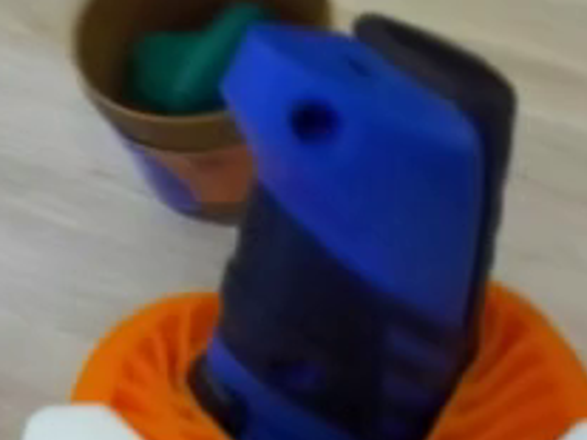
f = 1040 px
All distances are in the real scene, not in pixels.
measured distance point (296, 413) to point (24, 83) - 566mm
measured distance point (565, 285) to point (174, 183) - 215mm
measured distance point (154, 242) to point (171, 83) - 92mm
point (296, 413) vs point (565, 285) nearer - point (296, 413)
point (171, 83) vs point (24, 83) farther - point (24, 83)
